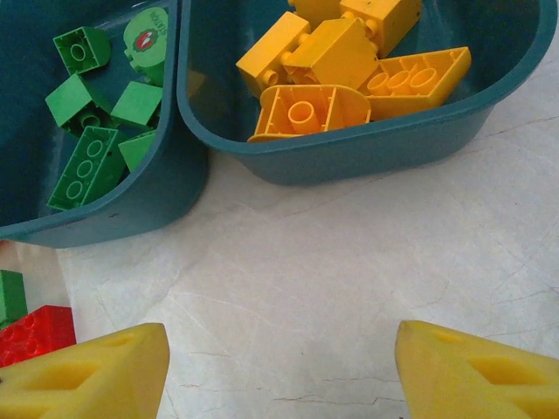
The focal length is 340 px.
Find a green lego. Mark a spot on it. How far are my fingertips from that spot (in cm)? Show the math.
Where the fingertips would meet: at (280, 340), depth ≈ 9.3 cm
Green lego: at (84, 48), depth ≈ 28.8 cm
Ahead = object depth - fingertip depth = 28.8 - 9.3 = 19.5 cm
Right of the fingertips ≈ -16.4 cm
Down from the fingertips ≈ -17.3 cm
Distance = √(ahead² + right² + down²) = √(19.5² + (-16.4)² + (-17.3)²) = 30.8 cm
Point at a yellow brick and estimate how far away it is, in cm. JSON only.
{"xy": [260, 69], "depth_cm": 20.3}
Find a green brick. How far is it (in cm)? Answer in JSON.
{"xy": [14, 310], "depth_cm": 23.0}
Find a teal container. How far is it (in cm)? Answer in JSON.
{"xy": [507, 35], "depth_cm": 15.3}
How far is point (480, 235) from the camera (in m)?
0.169
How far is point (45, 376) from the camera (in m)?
0.067
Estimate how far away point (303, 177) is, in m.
0.183
